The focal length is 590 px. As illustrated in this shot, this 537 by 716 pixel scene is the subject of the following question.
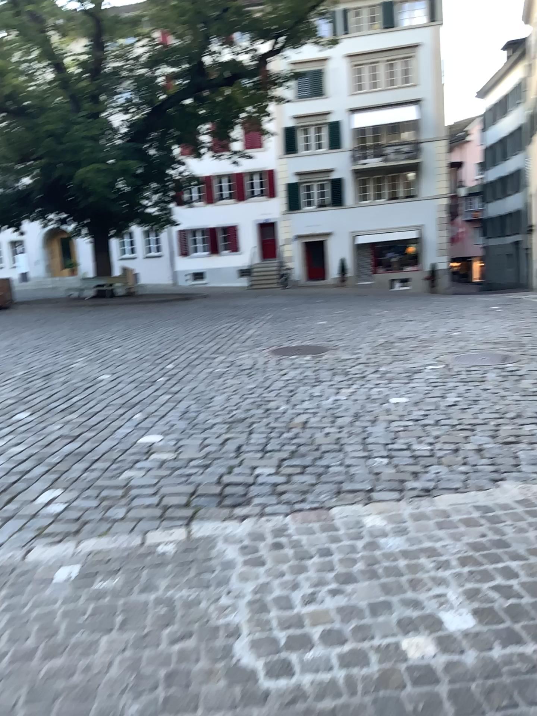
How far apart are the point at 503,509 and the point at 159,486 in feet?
6.07

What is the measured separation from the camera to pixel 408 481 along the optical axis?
332cm

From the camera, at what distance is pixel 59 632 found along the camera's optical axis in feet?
6.85

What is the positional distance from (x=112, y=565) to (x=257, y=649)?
88cm

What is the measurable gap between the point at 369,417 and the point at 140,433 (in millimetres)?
1753

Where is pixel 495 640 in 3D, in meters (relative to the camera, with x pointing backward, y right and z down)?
(-1.93, 0.74, 0.94)

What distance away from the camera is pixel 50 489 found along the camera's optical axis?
3465mm

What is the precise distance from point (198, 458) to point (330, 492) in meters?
1.02

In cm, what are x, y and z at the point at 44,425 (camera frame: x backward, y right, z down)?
(-474, -178, 60)

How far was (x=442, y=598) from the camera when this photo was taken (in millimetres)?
2168

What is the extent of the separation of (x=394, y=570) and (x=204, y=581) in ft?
2.50

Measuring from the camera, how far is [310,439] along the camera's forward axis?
4156mm

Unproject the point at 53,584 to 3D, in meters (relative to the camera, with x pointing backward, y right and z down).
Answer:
(-2.41, -0.87, 0.95)

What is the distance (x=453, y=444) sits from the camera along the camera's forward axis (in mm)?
3865

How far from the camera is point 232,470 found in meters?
3.65

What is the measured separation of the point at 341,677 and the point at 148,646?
647 mm

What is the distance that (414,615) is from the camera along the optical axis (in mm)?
2078

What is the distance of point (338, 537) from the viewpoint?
2695mm
